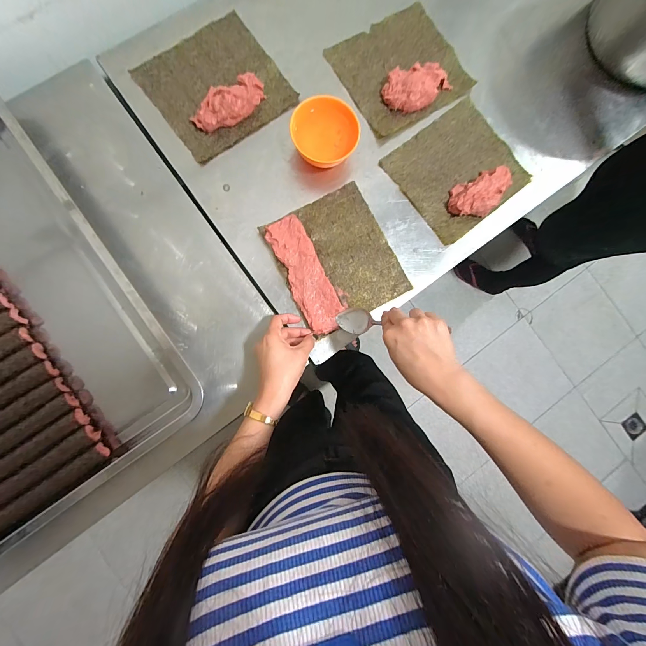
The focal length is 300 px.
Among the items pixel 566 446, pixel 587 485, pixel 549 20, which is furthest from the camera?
pixel 566 446

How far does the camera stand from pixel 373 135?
1.678 feet

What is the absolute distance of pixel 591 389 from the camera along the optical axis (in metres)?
1.381

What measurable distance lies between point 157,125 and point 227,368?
0.399 metres

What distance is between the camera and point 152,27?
495 millimetres

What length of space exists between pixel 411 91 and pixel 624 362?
1668 mm

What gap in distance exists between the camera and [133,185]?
47.3 cm

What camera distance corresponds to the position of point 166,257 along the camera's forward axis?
46.8cm

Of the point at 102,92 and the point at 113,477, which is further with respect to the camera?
the point at 102,92

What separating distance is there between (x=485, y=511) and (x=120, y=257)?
2.768ft

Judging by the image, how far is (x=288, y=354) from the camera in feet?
1.321

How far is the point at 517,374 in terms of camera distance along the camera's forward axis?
4.567 feet

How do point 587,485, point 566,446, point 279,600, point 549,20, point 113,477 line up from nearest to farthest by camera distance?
1. point 279,600
2. point 587,485
3. point 113,477
4. point 549,20
5. point 566,446

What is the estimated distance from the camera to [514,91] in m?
0.554

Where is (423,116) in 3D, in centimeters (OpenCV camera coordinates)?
(17.4, -35.6, 51.6)

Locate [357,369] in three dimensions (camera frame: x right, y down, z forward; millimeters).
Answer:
(84, 114, 735)

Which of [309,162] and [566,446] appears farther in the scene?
[566,446]

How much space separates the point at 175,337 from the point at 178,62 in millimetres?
444

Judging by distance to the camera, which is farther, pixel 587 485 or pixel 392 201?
pixel 392 201

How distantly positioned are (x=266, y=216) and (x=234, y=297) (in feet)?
0.463

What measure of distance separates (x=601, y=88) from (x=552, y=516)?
2.506 ft

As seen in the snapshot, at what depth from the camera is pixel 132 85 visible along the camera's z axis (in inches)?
18.63

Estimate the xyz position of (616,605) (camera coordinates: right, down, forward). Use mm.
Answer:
(176, 169, 179)
